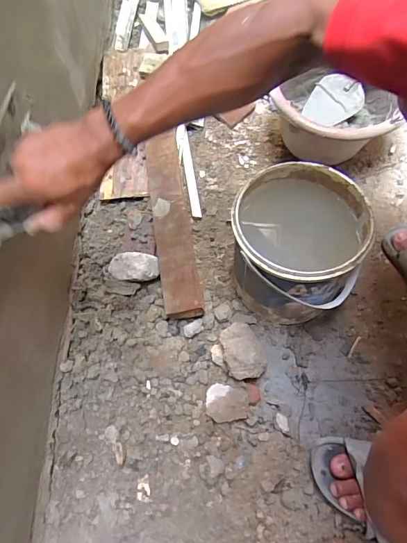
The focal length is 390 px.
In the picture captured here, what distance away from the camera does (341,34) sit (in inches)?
12.02

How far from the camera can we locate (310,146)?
718mm

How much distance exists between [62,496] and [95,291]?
0.975 ft

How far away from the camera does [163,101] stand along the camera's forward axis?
37.3 centimetres

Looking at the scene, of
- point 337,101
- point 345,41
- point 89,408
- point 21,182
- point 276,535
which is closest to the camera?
point 345,41

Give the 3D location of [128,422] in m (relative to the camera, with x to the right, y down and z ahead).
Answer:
(-0.111, 0.225, 0.583)

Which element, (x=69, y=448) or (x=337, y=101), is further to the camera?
(x=337, y=101)

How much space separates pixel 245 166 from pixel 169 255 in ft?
0.843

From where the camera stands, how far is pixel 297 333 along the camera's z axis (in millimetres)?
642

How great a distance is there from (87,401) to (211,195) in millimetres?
420

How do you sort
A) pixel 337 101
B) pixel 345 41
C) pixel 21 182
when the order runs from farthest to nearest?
pixel 337 101, pixel 21 182, pixel 345 41

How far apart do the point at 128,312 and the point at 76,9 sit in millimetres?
516

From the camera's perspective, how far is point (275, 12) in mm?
343

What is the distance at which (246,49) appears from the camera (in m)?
0.348

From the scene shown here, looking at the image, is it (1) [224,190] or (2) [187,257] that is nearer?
(2) [187,257]

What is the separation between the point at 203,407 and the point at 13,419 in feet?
0.843

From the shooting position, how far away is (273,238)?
0.616 metres

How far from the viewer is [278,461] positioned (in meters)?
0.552

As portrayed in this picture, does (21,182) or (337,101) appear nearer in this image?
(21,182)

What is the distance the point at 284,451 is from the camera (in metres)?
0.557

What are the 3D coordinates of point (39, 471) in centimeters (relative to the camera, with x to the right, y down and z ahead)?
(-21.4, 26.0, 51.0)

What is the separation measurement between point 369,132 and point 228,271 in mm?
314

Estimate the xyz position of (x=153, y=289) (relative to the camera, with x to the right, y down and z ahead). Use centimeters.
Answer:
(-8.6, 3.1, 66.9)
